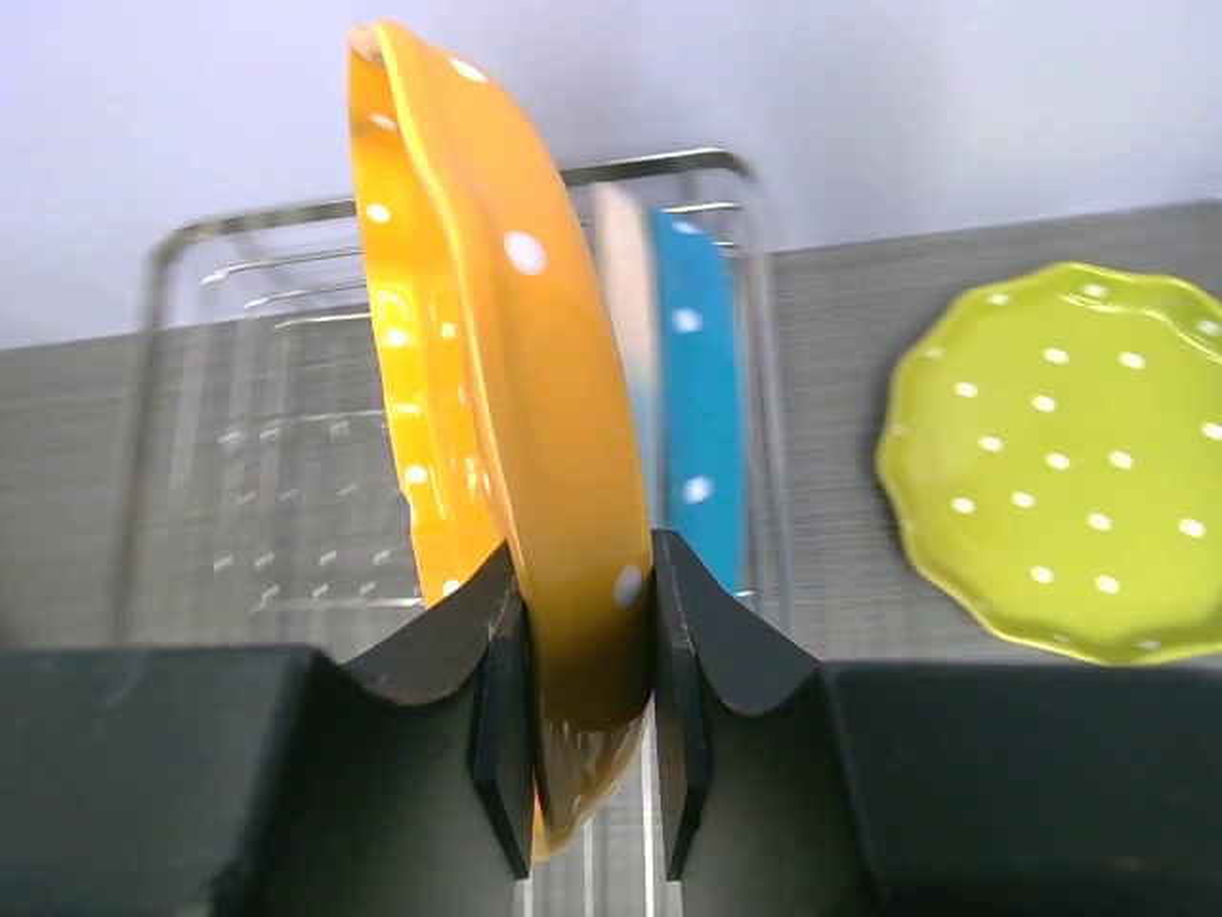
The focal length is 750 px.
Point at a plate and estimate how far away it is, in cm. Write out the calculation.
Pixel: (1051, 449)
Endpoints: (1049, 268), (1049, 648)
Span in the image = 648 - 268 = 380 px
Actual span ≈ 18.7 cm
Depth = focal length · actual span / span in the image = 750 · 18.7 / 380 = 36.9 cm
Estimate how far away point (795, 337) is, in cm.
41.6
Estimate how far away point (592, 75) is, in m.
0.294
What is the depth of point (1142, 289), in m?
0.365
